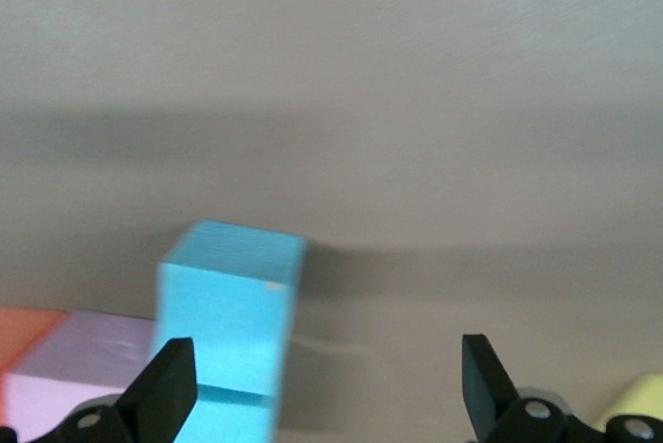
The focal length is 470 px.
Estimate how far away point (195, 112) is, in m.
0.251
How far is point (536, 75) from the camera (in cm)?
25.2
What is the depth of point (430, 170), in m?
0.263
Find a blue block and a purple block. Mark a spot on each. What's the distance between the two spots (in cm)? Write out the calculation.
Blue block: at (230, 276), depth ≈ 20.7 cm
Purple block: at (96, 352), depth ≈ 24.6 cm
Difference in the image plane ≈ 9.6 cm
Depth difference = 24.6 − 20.7 = 3.9 cm
Straight-line distance = √(difference in the image plane² + depth difference²) = √(9.6² + 3.9²) = 10.4 cm
